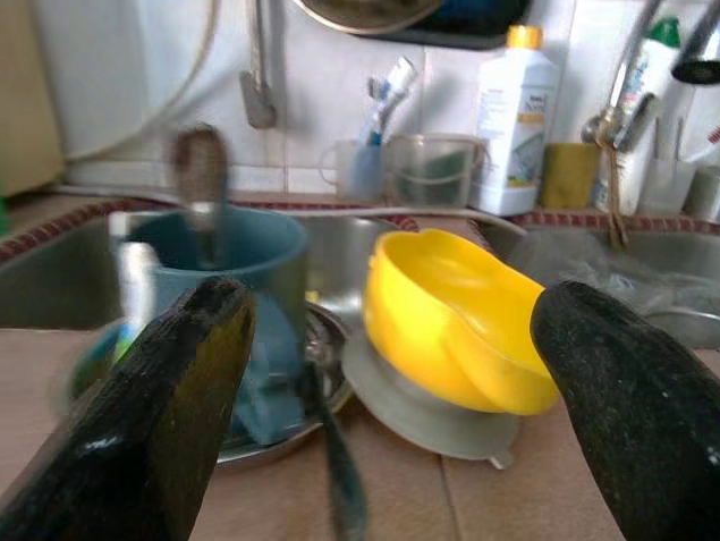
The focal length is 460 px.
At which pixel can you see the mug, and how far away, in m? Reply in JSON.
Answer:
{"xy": [279, 327], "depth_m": 0.169}

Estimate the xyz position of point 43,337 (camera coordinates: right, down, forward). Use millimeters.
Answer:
(-205, 43, 294)

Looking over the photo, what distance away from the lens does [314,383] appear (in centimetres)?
21.6

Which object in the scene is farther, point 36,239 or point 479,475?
point 36,239

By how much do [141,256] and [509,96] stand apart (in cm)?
49.9

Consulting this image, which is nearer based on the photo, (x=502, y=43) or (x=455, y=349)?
(x=455, y=349)

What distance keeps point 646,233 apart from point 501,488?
1.815 feet

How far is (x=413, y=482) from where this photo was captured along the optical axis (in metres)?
0.20

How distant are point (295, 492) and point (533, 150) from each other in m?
0.52

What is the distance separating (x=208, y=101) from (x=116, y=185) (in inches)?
7.16

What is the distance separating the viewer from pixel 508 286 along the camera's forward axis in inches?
10.30

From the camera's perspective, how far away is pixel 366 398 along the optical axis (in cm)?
21.1

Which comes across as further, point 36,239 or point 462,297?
point 36,239

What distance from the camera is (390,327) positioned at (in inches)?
7.81

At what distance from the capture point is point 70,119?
2.059 ft

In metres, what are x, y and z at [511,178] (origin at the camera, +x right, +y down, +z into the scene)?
(0.192, -0.117, 0.575)

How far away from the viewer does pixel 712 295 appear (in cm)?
59.1

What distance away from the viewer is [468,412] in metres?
0.20
